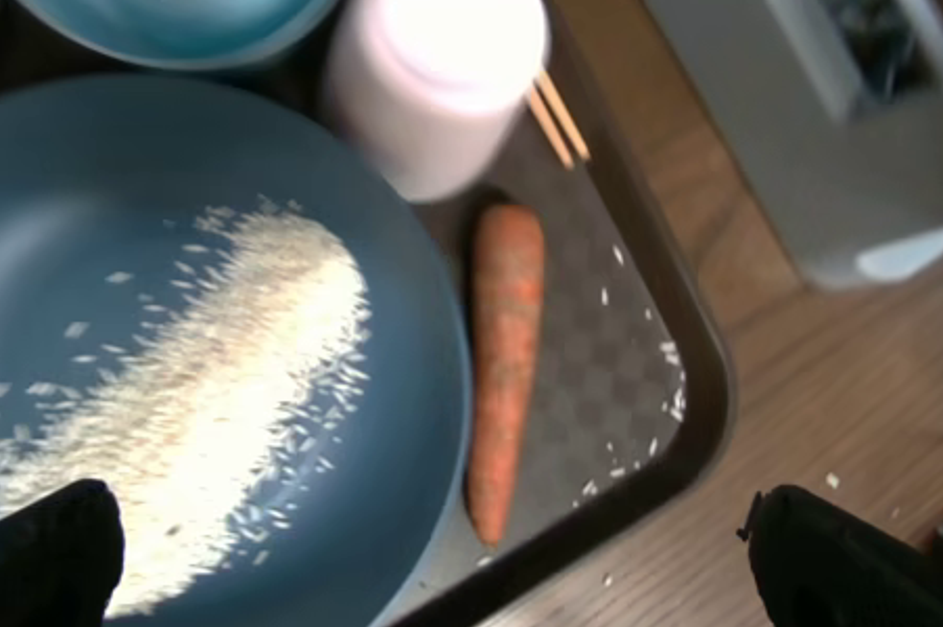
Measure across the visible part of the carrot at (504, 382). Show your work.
Real span ≈ 12.6 cm
Opposite edges: (500, 540), (510, 206)
Span in pixels = √((510 − 500)² + (540 − 206)²) = 334 px
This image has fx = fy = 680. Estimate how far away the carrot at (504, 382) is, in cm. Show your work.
Depth = focal length × real span / span in pixels = 680 × 12.6 / 334 = 25.7 cm
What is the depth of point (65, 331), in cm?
24.3
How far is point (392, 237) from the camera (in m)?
0.241
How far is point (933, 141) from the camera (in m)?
0.219
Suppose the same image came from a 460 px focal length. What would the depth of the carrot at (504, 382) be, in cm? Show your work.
Depth = focal length × real span / span in pixels = 460 × 12.6 / 334 = 17.4 cm
